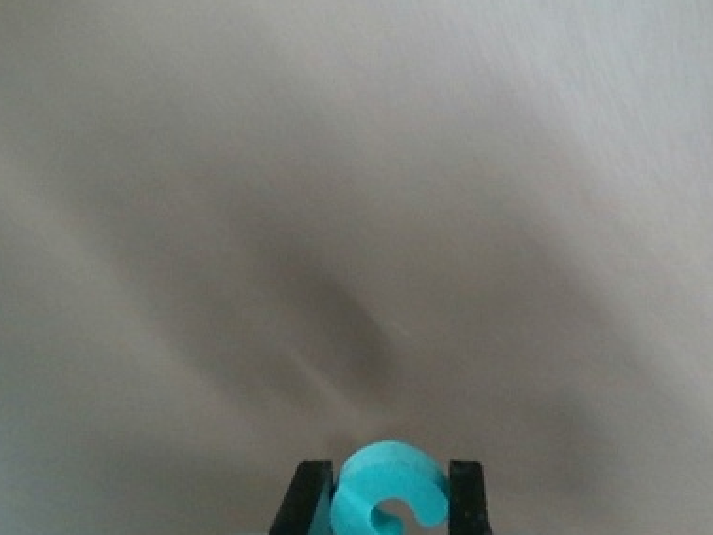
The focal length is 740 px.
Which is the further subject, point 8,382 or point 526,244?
point 8,382

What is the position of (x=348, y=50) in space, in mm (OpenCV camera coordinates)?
(-2, -50, 168)

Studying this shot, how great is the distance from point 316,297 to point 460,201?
42 millimetres

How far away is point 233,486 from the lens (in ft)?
0.648

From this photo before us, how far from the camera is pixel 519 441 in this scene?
183 millimetres

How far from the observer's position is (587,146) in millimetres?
164

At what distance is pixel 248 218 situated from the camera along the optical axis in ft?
0.593

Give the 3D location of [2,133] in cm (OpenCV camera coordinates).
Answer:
(-8.5, -3.3, 18.5)

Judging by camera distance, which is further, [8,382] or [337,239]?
[8,382]

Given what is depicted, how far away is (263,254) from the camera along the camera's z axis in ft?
0.598

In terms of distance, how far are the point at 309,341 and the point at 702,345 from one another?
0.315ft

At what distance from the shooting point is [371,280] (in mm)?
180

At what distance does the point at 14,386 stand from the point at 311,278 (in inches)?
3.32

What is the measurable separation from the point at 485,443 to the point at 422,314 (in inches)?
1.45

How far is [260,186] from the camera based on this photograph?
179mm

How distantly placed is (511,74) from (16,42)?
118mm

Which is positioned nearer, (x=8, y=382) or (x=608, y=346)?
(x=608, y=346)

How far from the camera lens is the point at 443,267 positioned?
176 millimetres

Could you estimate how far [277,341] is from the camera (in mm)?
187

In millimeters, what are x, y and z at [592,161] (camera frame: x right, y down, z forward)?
(55, -25, 165)
